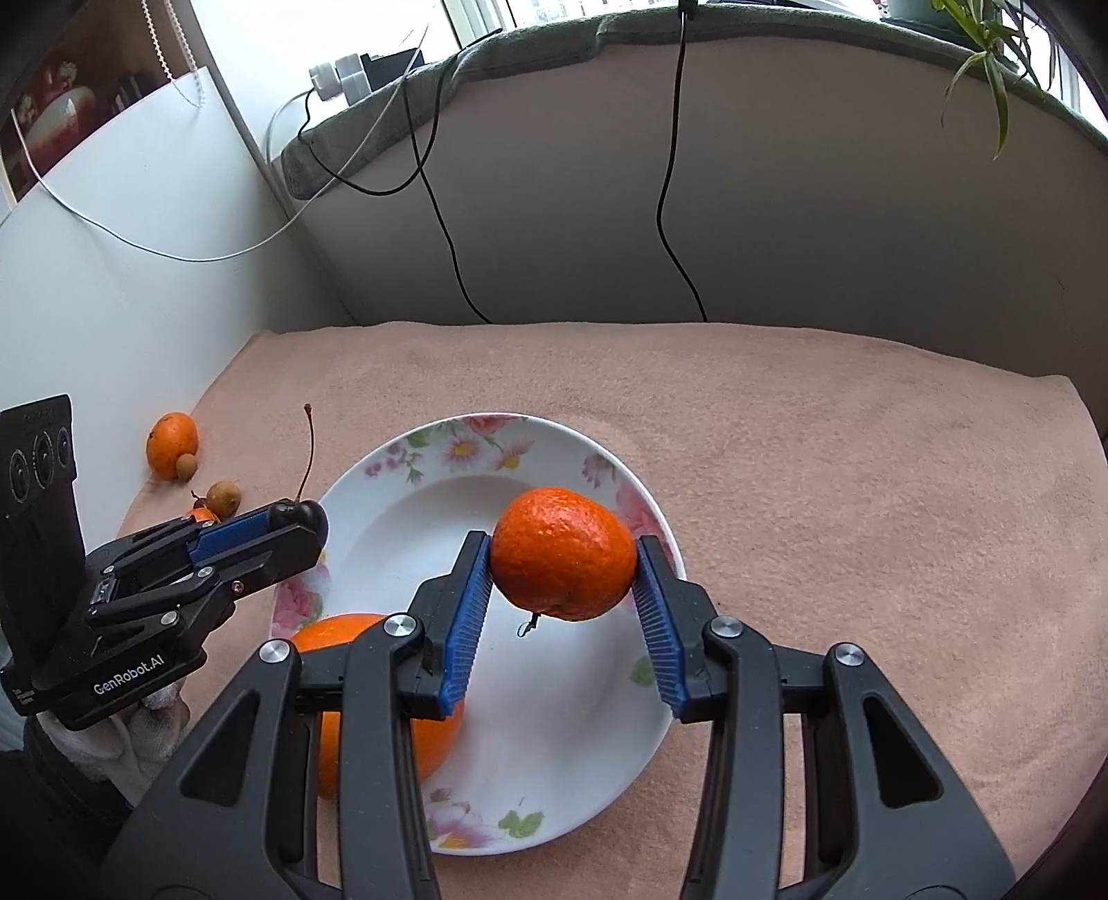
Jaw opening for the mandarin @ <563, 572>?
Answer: approx. 3.8 cm
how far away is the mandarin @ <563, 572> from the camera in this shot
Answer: approx. 9.8 cm
